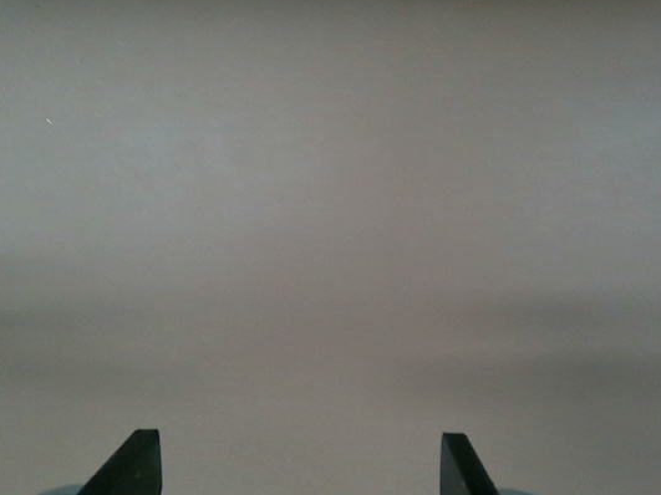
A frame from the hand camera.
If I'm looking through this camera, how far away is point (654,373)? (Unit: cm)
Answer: About 49.5 centimetres from the camera.
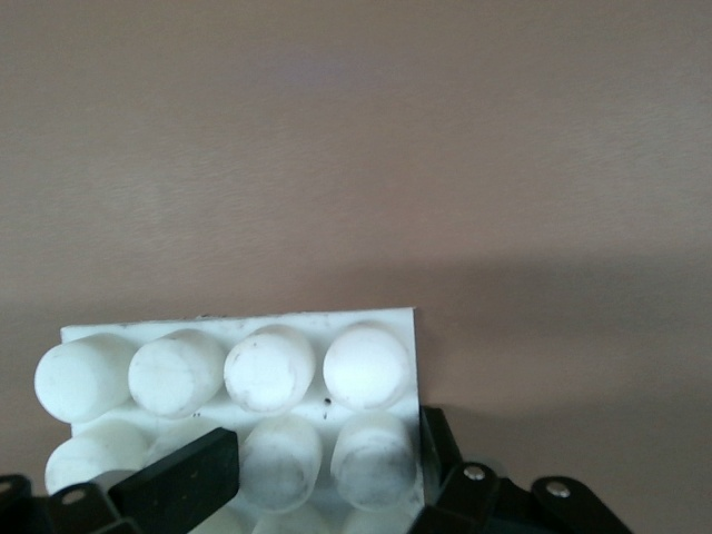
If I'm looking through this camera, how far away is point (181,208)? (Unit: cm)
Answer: About 15.5 centimetres from the camera.
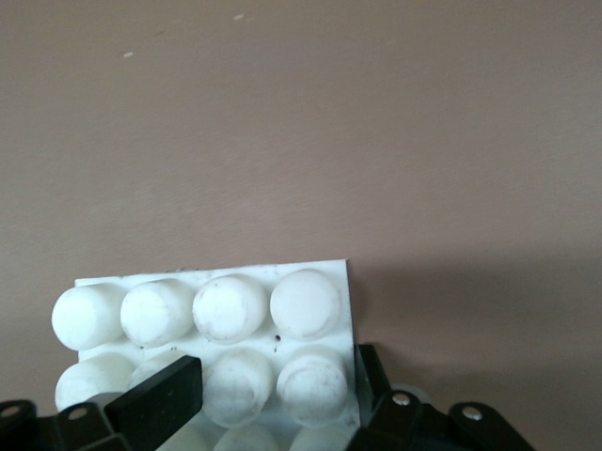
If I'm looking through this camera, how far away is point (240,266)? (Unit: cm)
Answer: About 16.6 centimetres from the camera.
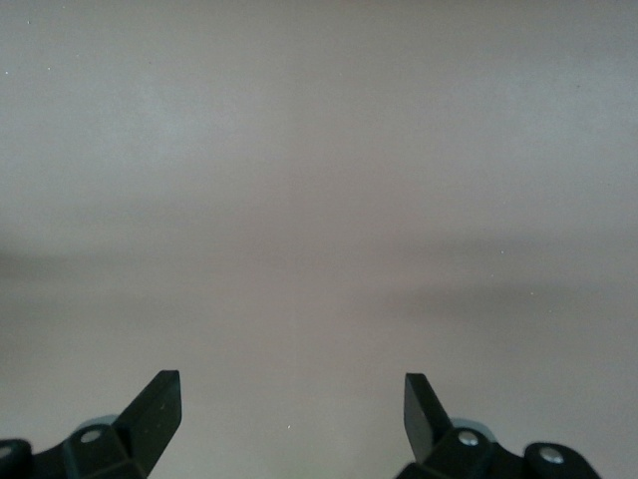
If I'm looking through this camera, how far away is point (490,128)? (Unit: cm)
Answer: About 52.1 centimetres from the camera.
